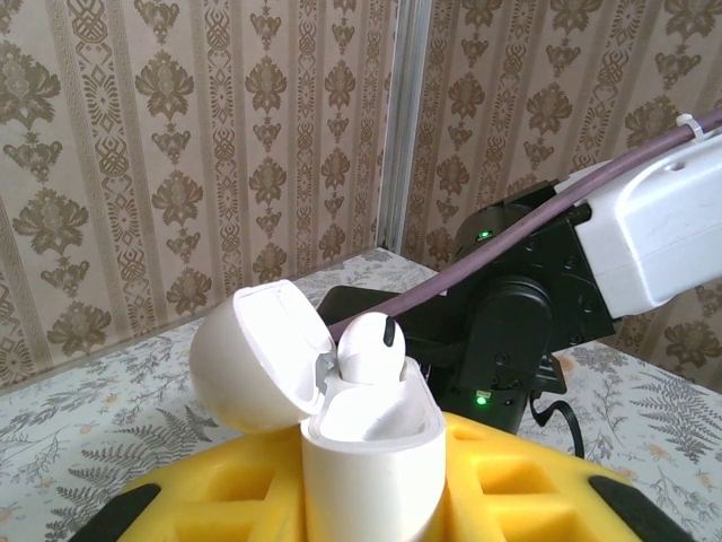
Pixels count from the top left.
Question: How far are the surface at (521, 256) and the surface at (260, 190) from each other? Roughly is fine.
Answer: 0.53 meters

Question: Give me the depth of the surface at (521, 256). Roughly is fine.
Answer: 0.19 meters

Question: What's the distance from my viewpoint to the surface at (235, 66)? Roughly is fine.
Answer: 0.56 meters

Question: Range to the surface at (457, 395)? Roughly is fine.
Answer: 0.23 meters

